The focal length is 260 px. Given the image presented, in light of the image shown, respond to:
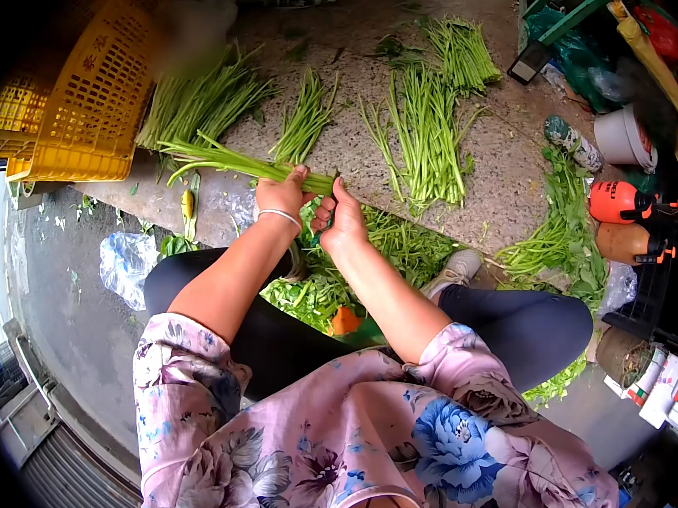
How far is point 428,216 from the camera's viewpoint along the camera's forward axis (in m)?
0.56

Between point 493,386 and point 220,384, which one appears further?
point 220,384

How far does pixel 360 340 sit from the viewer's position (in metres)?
0.53

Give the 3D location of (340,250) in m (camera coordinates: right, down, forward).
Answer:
(0.002, -0.004, 0.348)

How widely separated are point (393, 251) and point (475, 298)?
0.21 metres

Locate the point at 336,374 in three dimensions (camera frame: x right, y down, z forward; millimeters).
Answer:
(-5, 125, 252)

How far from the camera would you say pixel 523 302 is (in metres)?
0.38

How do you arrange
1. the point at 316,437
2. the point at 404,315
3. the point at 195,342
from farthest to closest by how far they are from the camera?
the point at 404,315, the point at 195,342, the point at 316,437

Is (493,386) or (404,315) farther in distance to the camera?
(404,315)

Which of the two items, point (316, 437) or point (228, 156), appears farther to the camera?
point (228, 156)

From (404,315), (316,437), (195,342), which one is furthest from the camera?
(404,315)

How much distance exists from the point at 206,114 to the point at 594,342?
1.68 metres

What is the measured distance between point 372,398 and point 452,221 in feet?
1.49

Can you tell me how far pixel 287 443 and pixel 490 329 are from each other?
410mm

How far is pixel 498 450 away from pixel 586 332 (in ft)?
1.22

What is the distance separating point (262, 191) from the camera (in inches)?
12.80

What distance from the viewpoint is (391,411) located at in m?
0.22

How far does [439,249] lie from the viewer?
2.188 ft

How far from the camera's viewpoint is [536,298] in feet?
1.21

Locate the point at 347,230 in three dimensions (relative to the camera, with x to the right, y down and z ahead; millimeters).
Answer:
(12, -31, 347)

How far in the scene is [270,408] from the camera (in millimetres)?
192

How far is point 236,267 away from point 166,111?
47.4 cm

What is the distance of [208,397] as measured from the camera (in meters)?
0.20
